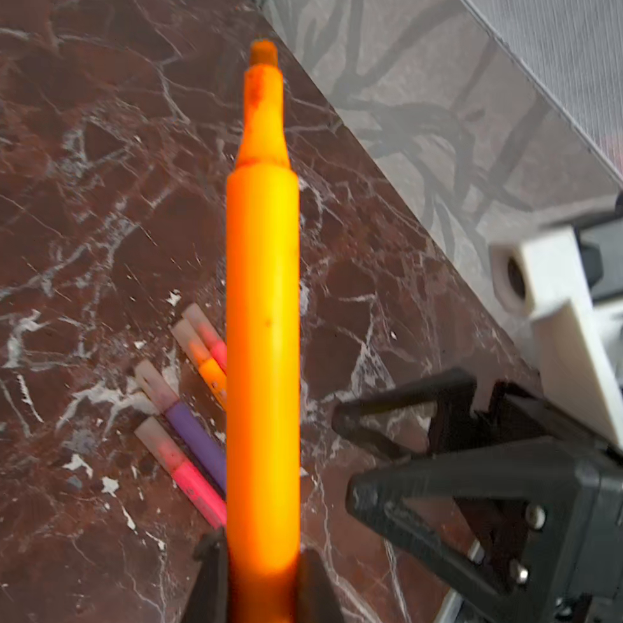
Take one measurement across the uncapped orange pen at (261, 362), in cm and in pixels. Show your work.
Actual size ≈ 1.4 cm
Endpoints: (227, 362), (300, 362)
Apparent size = 300 - 227 = 73 px
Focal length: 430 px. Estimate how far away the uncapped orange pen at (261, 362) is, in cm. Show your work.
Depth = focal length · actual size / apparent size = 430 · 1.4 / 73 = 8.2 cm
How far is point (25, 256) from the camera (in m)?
0.306
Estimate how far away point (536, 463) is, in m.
0.148
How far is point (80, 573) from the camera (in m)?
0.239
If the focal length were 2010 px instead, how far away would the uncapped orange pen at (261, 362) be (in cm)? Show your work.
Depth = focal length · actual size / apparent size = 2010 · 1.4 / 73 = 38.5 cm
